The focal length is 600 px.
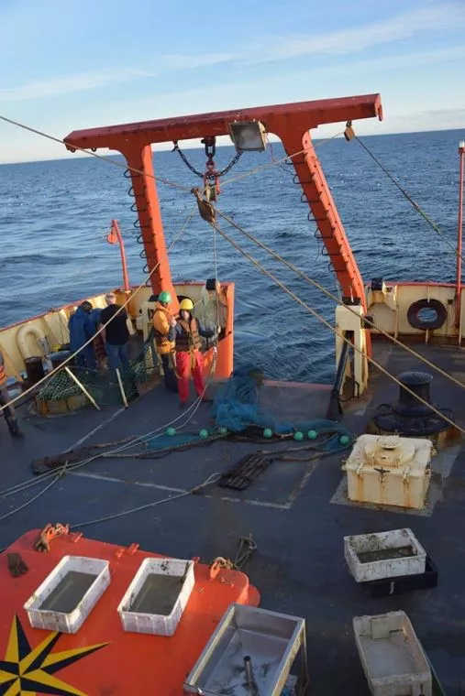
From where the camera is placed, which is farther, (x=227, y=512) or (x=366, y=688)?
(x=227, y=512)

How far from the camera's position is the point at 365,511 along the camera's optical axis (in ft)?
23.0

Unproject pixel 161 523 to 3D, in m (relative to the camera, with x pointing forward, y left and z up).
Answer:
(7.14, 0.84, -2.08)

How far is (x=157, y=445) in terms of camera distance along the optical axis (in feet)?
29.6

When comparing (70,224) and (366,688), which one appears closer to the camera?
(366,688)

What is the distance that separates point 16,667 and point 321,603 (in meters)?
2.75

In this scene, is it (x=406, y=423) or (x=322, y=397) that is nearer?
(x=406, y=423)

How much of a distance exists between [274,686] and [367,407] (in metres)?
6.44

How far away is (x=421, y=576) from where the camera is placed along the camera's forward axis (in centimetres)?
558

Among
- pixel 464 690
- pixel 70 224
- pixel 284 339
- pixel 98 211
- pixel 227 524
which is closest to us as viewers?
pixel 464 690

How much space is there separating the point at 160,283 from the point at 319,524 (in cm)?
614

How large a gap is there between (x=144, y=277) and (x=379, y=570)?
3073 centimetres

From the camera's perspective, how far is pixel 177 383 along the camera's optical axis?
1097 cm

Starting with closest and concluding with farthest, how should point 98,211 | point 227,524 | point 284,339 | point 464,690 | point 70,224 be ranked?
point 464,690 < point 227,524 < point 284,339 < point 70,224 < point 98,211

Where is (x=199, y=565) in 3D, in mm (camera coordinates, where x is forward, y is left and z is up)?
(5027, 275, -1813)

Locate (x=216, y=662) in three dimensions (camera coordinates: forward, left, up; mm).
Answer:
(4031, 104, -2103)

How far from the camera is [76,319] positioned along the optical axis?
1121 cm

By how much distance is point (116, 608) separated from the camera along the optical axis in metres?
4.54

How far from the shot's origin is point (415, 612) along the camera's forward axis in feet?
17.7

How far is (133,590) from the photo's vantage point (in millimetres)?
4551

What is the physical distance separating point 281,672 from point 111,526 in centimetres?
382

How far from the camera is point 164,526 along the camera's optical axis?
23.2 ft

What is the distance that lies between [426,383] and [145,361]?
211 inches
